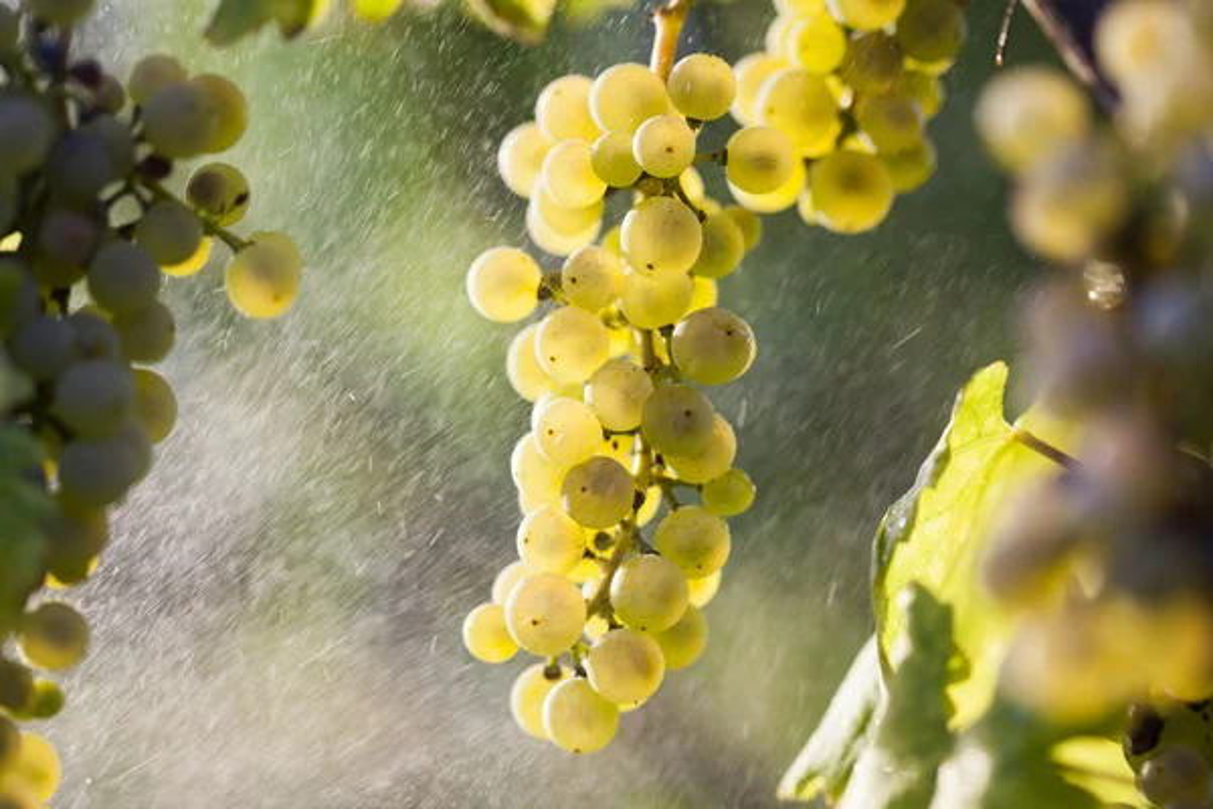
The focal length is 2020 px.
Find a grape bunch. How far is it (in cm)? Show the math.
Location: (621, 389)
Edges: (585, 747), (664, 37)
Apparent size = √((664 − 585)² + (747 − 37)²) = 714 px
Actual size ≈ 13.4 cm
Depth = focal length × actual size / apparent size = 2020 × 13.4 / 714 = 37.9 cm
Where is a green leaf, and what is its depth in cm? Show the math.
Location: (837, 735)
Edges: (803, 799), (874, 636)
Apparent size = √((874 − 803)² + (799 − 636)²) = 178 px
Actual size ≈ 3.6 cm
Depth = focal length × actual size / apparent size = 2020 × 3.6 / 178 = 40.9 cm
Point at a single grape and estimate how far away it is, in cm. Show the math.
Location: (544, 613)
Edges: (540, 573), (550, 654)
Apparent size = √((550 − 540)² + (654 − 573)²) = 82 px
Actual size ≈ 1.5 cm
Depth = focal length × actual size / apparent size = 2020 × 1.5 / 82 = 37.0 cm
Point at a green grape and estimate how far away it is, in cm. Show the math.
Location: (1032, 116)
Edges: (977, 126), (1088, 104)
Apparent size = √((1088 − 977)² + (126 − 104)²) = 113 px
Actual size ≈ 1.4 cm
Depth = focal length × actual size / apparent size = 2020 × 1.4 / 113 = 25.0 cm
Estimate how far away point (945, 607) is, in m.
0.364
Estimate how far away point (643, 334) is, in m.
0.389
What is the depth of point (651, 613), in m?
0.367
